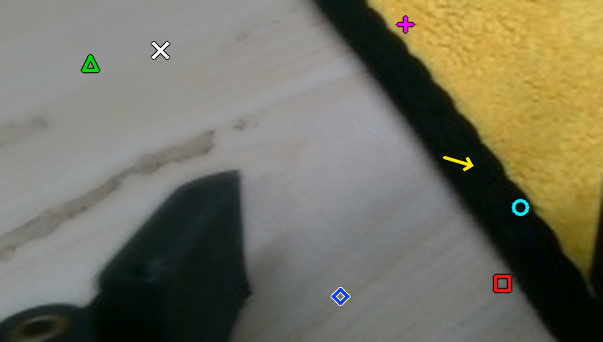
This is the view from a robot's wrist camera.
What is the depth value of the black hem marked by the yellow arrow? 4.5 inches
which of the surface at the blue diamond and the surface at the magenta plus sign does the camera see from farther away the surface at the magenta plus sign
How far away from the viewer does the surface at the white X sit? 5.4 inches
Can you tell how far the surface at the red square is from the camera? 4.1 inches
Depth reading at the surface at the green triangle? 5.4 inches
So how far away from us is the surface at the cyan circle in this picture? 4.3 inches
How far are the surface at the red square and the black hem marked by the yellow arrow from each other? 1.0 inches
